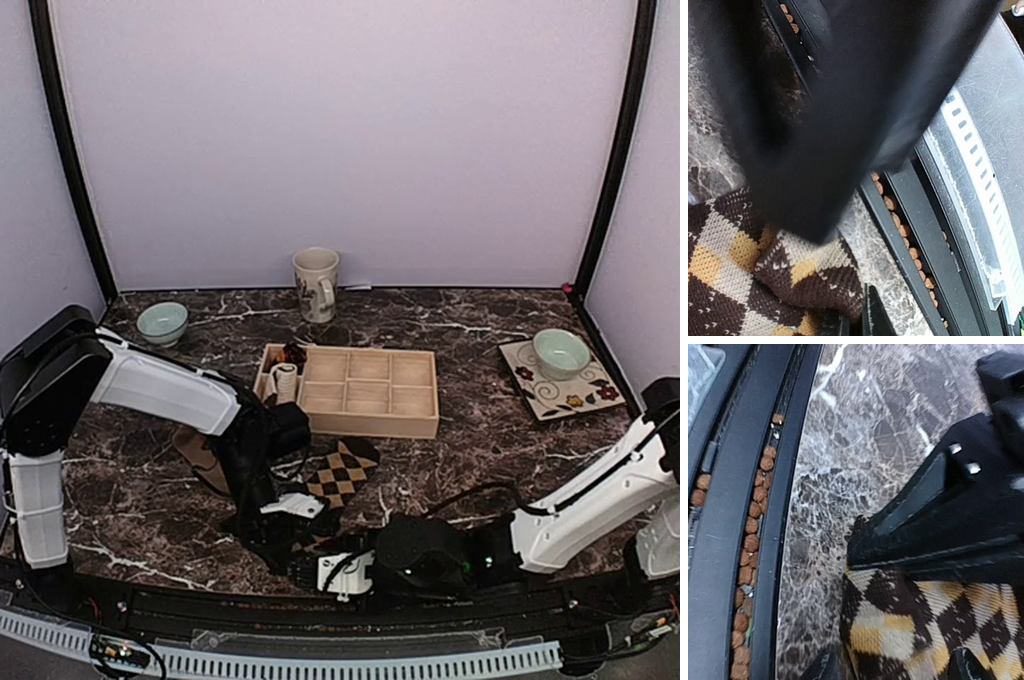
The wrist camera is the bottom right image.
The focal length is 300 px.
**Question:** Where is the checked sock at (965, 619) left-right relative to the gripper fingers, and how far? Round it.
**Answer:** Approximately 4 centimetres to the right.

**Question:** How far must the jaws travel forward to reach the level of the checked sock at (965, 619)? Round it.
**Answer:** 5 centimetres or so.

